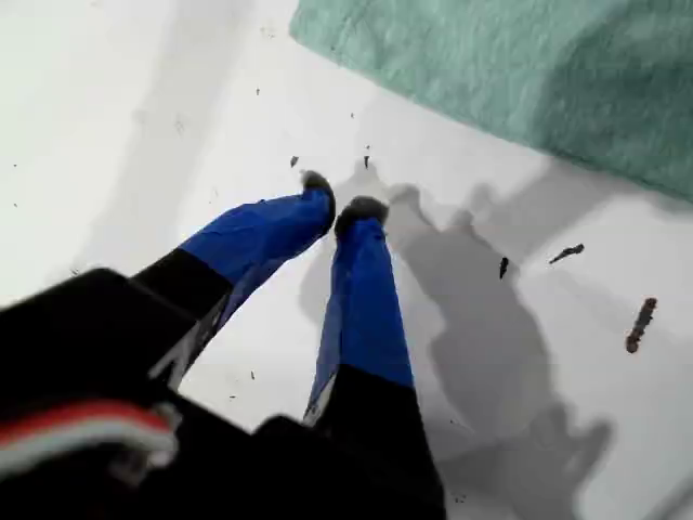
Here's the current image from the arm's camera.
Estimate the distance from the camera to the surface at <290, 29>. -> Approximately 0.163 meters.
